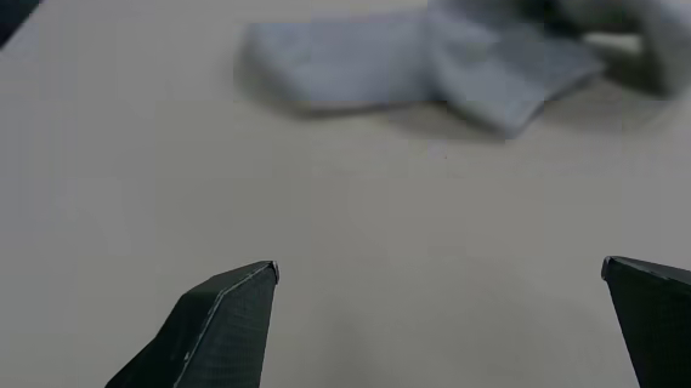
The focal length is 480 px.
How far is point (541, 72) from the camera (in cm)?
21.2
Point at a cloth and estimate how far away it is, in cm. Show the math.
Position in the image: (498, 43)
Edges: (288, 100), (680, 11)
Span in the image = √((680 - 288)² + (100 - 11)²) = 402 px
True span ≈ 16.9 cm
Depth = focal length · true span / span in the image = 480 · 16.9 / 402 = 20.2 cm
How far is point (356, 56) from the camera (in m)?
0.240
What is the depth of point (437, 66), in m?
0.207
